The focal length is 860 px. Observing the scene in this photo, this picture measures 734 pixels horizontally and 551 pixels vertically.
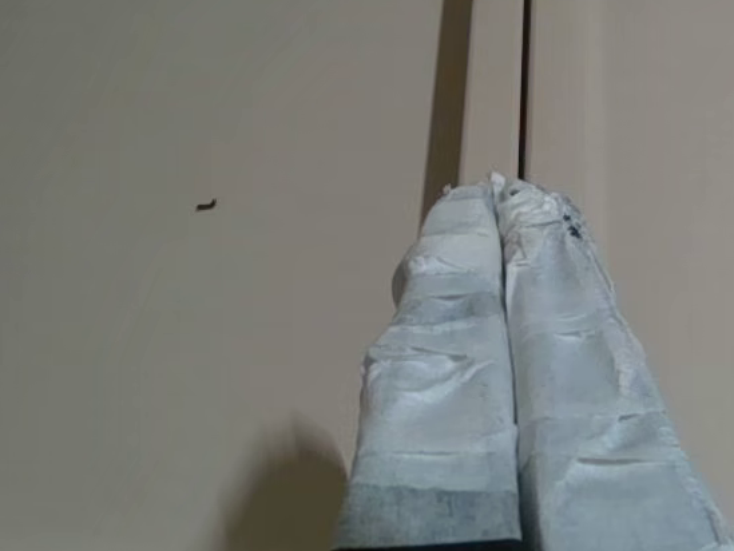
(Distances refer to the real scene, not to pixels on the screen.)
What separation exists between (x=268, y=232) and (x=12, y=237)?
0.246ft

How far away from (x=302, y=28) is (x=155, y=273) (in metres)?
0.10

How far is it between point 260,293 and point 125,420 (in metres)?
0.05

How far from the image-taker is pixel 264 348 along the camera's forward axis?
237 millimetres

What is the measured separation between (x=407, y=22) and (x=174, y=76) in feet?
0.26

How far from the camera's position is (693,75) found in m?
0.27

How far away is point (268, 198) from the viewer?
0.26 metres

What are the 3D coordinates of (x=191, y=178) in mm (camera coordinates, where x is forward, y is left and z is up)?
(264, 52, 29)

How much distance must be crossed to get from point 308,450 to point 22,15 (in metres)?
0.18

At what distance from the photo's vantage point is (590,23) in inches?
11.12

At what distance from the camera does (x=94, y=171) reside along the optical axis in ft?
0.88

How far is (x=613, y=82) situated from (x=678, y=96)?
2.1 cm

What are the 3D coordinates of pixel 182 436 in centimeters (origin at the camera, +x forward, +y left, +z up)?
(22.7, 4.7, -4.1)

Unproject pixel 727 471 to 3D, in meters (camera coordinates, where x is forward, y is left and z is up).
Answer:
(0.213, -0.092, -0.050)

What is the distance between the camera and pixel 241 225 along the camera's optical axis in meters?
0.26

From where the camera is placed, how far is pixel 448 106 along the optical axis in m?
0.27

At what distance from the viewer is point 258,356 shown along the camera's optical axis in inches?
9.29

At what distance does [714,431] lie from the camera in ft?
0.71
